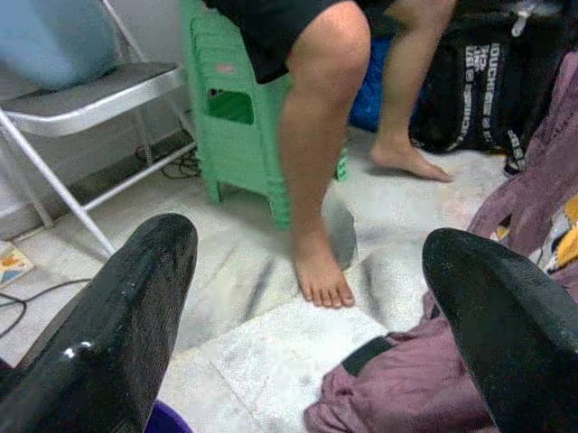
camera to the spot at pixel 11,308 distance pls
Approximately 880 millimeters.
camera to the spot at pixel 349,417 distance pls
Approximately 546 millimeters.
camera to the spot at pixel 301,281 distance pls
Approximately 808 millimeters.
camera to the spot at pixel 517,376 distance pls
Approximately 66 millimeters.
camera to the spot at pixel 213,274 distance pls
Approximately 889 millimeters.
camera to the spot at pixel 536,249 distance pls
Approximately 461 millimeters.
